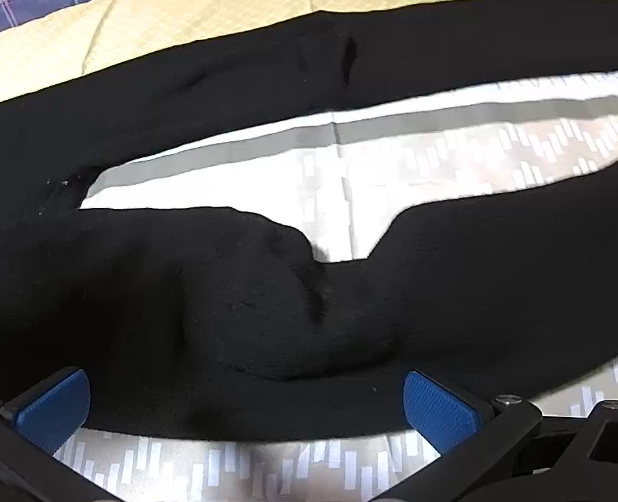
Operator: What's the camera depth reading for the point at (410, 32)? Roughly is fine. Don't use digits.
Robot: Thirty-five centimetres.
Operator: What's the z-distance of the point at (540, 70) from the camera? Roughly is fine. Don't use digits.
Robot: Thirty-two centimetres.
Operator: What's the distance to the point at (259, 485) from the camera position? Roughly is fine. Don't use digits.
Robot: Eighteen centimetres.
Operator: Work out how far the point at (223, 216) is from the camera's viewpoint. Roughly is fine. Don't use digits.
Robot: Twenty-three centimetres.
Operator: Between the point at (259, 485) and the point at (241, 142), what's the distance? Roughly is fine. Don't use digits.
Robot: Twenty-two centimetres.
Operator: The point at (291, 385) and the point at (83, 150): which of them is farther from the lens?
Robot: The point at (83, 150).
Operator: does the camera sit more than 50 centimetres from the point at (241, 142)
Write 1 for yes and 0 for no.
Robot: 0
